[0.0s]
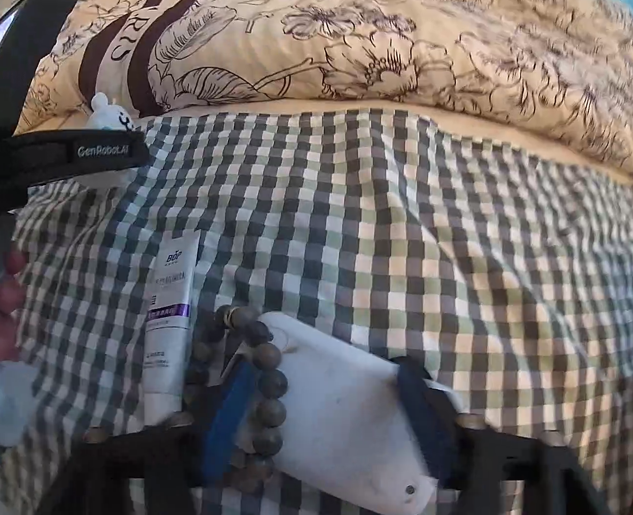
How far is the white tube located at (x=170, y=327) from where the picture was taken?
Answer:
142 mm
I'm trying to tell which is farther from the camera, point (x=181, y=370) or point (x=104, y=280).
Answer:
point (x=104, y=280)
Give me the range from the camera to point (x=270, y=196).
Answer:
190 mm
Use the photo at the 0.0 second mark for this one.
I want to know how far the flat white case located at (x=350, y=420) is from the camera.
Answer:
106 mm
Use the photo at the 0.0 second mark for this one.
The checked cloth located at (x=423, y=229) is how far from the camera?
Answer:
169 mm
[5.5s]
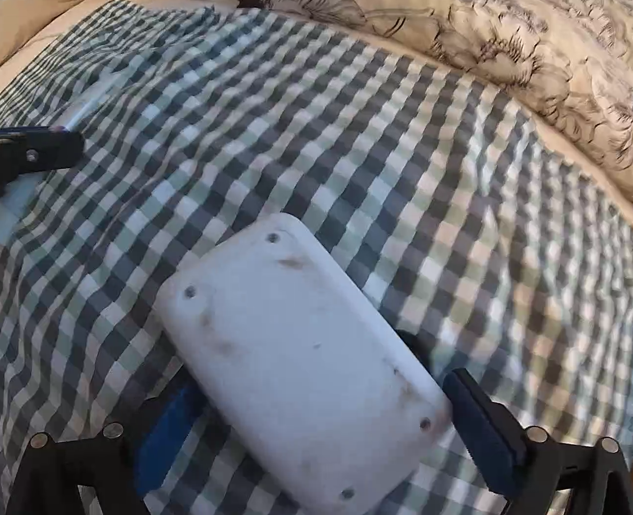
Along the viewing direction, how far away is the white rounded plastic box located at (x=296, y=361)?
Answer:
87 mm
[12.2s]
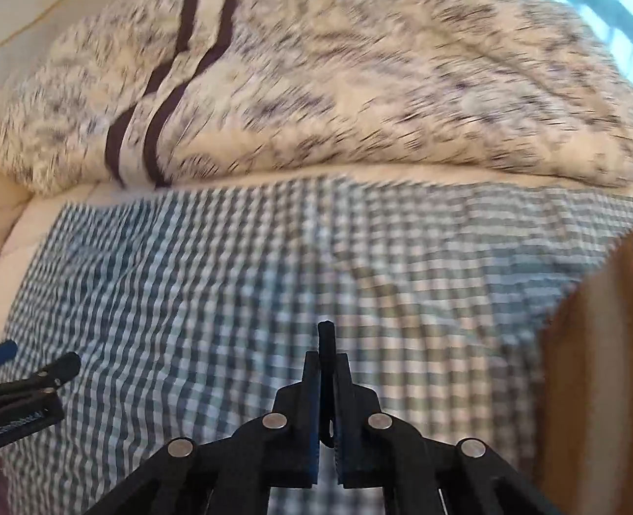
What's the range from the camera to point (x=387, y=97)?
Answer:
335 mm
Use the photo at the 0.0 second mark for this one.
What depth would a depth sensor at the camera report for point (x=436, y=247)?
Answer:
164 mm
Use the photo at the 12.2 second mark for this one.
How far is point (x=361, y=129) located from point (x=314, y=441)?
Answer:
336 mm
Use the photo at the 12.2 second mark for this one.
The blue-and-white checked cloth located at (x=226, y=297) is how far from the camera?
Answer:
281 mm
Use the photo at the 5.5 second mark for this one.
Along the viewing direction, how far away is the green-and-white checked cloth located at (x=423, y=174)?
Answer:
141 mm
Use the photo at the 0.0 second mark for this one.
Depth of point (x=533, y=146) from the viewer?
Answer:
218 mm
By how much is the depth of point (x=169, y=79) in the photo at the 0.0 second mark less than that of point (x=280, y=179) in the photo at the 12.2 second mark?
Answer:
139 mm
